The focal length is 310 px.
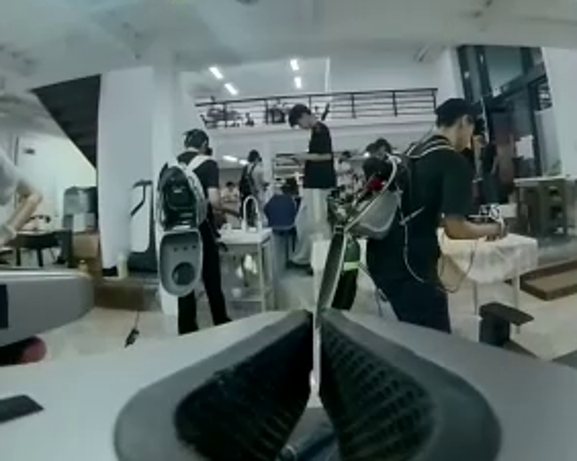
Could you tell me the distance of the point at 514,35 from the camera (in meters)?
2.593

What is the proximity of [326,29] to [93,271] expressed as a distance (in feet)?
12.839

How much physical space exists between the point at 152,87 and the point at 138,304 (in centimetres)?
246.3

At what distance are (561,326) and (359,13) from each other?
11.536 feet

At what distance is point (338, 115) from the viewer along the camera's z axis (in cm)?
526.7

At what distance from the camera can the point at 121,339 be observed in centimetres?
273.4

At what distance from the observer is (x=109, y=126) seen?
3480mm

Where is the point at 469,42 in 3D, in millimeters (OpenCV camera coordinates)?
(2056, -2056, 2722)

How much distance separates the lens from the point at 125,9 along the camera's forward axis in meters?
2.346

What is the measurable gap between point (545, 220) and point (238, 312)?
4367 millimetres

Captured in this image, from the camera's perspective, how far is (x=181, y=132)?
10.907ft

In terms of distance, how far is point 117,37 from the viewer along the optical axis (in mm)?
2611

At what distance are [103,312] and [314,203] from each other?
2716 millimetres

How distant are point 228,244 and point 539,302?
297.2 cm

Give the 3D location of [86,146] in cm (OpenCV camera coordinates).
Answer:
(-321.4, -118.9, 436.4)

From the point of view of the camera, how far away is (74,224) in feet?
13.870

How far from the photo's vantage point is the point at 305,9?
90.58 inches

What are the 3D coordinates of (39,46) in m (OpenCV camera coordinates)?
(-3.028, -1.990, 2.739)
